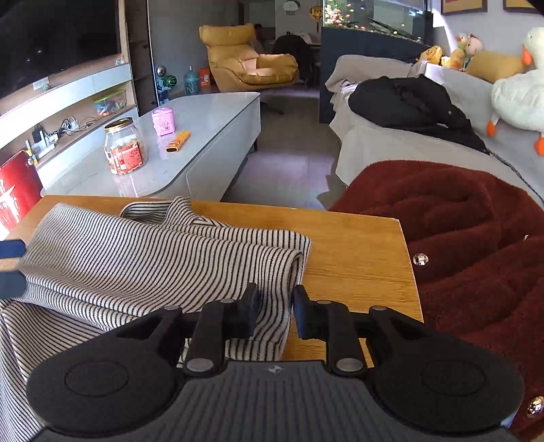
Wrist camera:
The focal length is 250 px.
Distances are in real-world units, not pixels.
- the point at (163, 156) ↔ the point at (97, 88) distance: 79.9 inches
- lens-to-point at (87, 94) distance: 62.9 inches
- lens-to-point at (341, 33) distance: 60.0 inches
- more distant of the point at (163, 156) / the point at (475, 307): The point at (163, 156)
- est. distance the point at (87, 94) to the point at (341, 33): 90.0 inches
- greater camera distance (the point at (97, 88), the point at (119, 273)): The point at (97, 88)
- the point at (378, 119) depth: 32.1 inches
